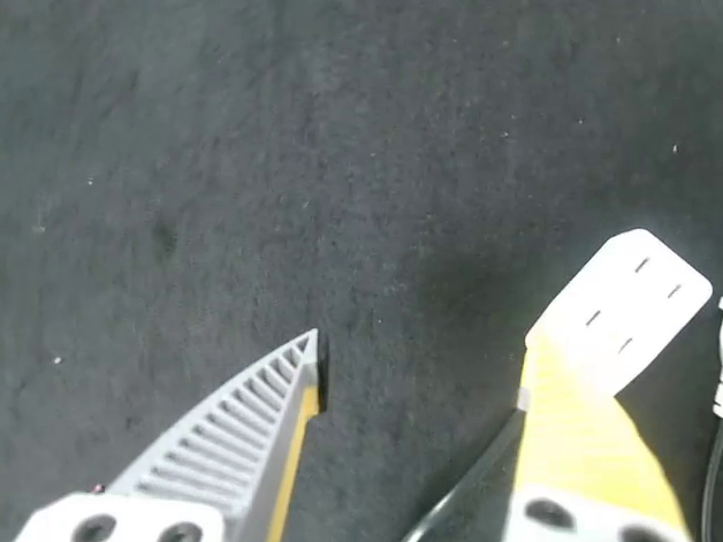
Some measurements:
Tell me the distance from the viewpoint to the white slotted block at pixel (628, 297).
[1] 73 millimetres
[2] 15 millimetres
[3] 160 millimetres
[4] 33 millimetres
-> 3
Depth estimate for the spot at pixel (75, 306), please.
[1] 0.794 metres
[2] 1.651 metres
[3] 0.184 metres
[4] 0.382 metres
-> 3
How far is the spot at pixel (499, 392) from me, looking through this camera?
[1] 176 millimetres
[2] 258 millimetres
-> 1
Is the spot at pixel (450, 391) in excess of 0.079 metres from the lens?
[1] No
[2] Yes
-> 2
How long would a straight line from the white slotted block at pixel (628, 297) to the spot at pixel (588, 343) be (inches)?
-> 0.7 inches
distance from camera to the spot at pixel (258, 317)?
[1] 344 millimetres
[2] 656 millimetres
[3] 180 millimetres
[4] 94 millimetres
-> 3
